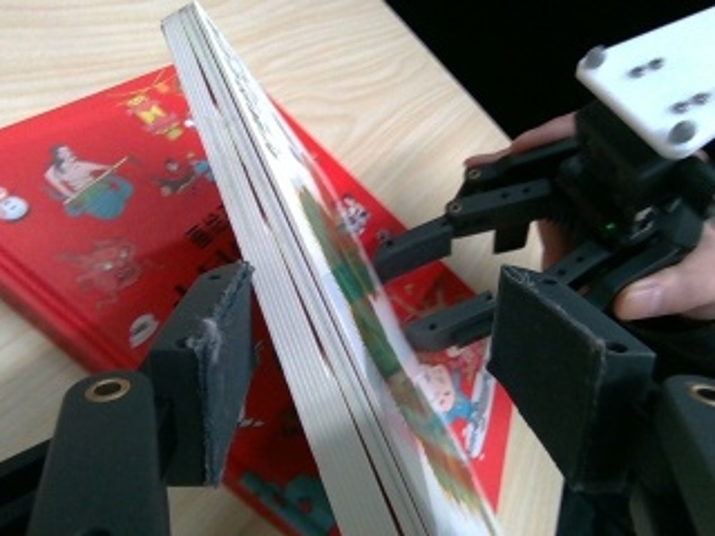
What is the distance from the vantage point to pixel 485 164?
0.247 meters

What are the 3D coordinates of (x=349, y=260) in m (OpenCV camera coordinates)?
(-0.003, -0.003, 0.176)

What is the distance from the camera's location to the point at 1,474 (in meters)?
0.058

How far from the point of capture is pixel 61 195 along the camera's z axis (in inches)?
6.45

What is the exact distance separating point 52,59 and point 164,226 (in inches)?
3.92

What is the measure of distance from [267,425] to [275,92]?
0.209 m

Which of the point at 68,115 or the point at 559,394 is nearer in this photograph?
the point at 559,394

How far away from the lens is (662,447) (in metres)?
0.065

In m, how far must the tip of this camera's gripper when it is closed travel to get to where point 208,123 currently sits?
0.068

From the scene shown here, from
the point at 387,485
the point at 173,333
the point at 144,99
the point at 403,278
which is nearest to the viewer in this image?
the point at 173,333

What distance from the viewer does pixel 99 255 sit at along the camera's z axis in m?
0.161

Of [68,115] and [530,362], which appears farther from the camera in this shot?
[68,115]

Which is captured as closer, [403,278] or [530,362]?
[530,362]

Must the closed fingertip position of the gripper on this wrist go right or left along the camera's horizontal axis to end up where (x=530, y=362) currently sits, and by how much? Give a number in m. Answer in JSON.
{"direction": "right", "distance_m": 0.028}

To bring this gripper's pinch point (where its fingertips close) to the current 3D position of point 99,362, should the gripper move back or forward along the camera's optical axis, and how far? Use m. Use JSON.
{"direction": "forward", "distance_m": 0.031}

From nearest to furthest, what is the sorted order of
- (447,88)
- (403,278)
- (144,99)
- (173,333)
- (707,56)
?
(173,333) < (707,56) < (144,99) < (403,278) < (447,88)

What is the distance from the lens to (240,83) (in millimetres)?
151

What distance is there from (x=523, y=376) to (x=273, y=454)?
10.3 centimetres

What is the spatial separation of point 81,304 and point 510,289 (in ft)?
0.425

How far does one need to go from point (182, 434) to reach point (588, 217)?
0.197 meters

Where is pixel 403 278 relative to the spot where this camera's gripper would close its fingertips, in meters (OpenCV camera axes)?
(0.020, -0.002, 0.144)

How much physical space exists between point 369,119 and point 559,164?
0.505ft

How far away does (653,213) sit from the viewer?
0.202 meters

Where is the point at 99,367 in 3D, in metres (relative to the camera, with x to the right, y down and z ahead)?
(-0.080, 0.031, 0.146)

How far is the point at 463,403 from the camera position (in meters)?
0.234

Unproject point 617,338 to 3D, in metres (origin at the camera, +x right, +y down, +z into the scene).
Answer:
(0.038, 0.010, 0.073)

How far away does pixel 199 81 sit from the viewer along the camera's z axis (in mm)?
142
